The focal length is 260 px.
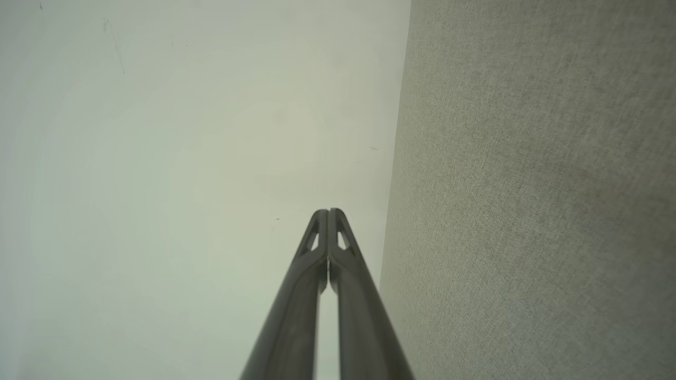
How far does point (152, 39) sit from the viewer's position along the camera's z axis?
0.313 meters
